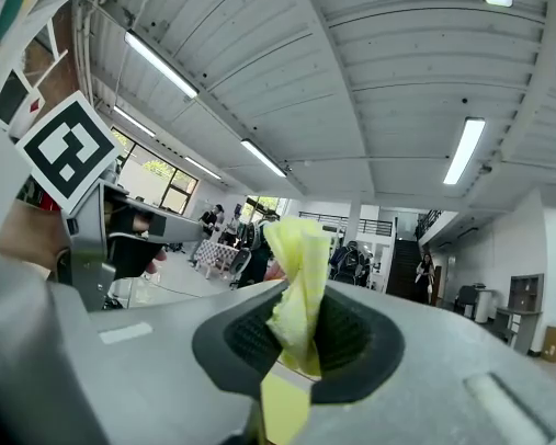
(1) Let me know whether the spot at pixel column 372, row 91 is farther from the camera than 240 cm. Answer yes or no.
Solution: No
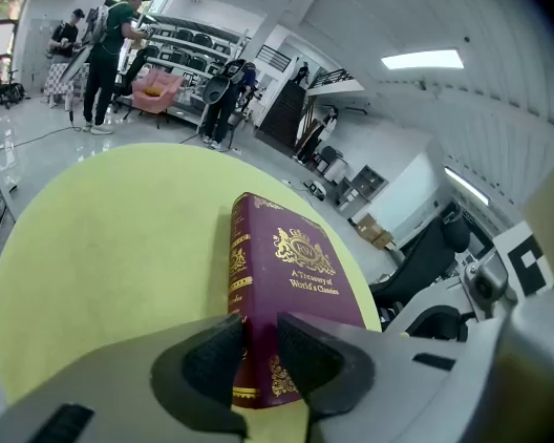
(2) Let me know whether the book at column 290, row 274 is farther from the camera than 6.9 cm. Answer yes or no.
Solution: Yes
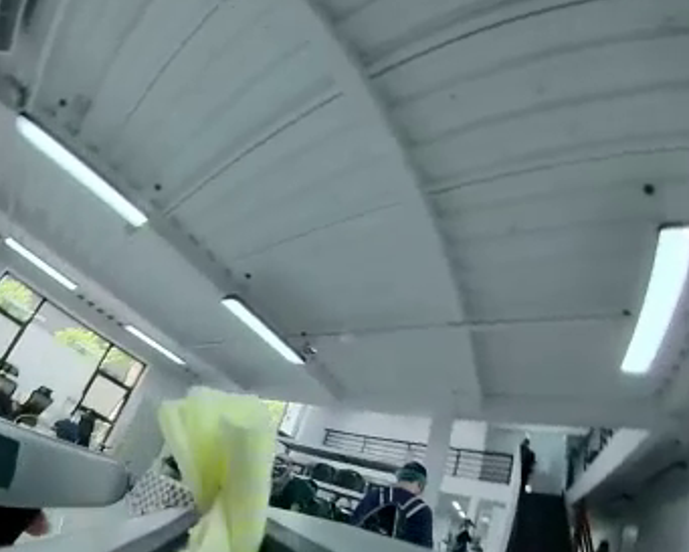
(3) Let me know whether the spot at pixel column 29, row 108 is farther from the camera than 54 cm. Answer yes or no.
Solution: Yes
